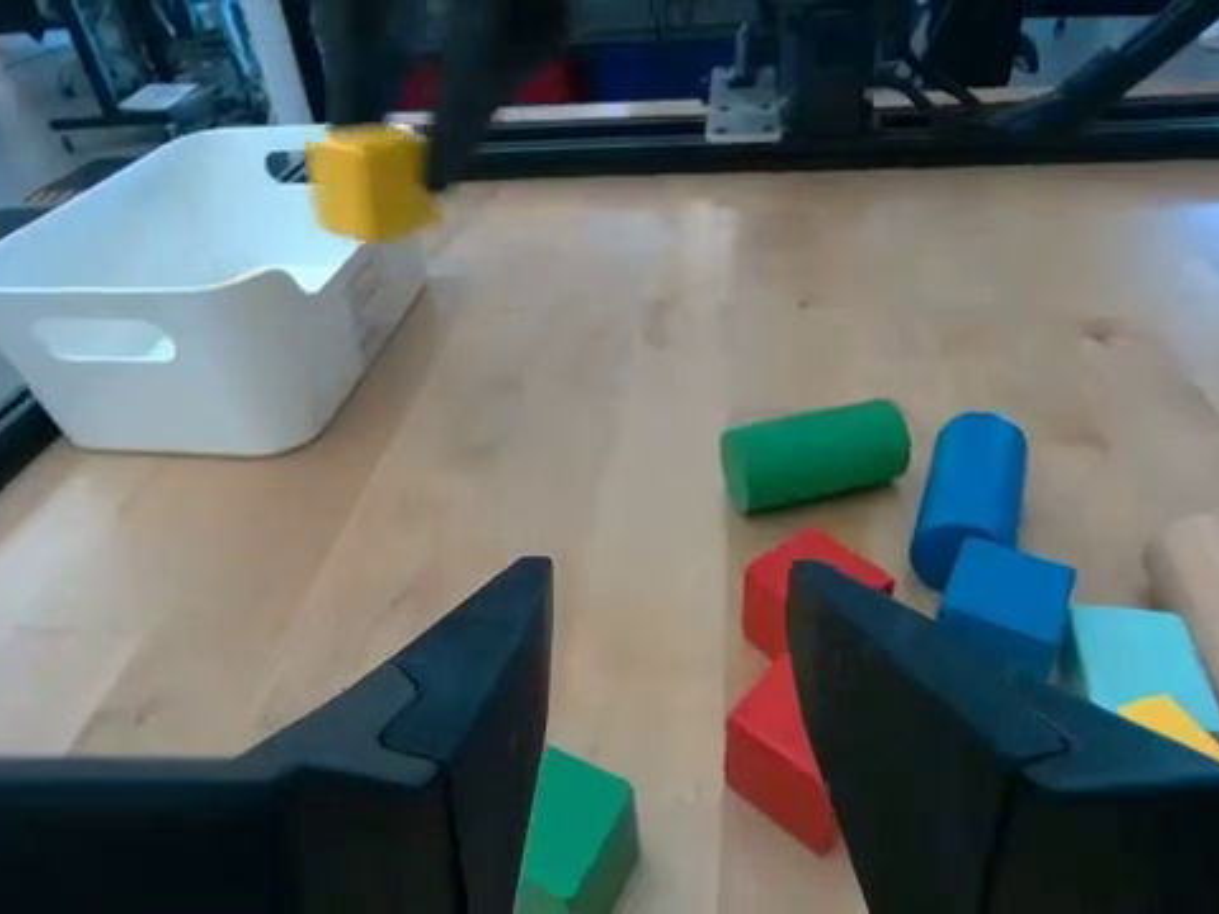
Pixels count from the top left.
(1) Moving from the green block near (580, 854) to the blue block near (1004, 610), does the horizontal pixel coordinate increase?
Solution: yes
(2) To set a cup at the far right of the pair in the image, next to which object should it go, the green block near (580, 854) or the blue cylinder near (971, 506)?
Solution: the blue cylinder
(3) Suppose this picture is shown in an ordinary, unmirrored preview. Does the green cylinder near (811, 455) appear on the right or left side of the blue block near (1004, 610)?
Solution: left
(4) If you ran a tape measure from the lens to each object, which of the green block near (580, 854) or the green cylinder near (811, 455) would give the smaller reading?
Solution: the green block
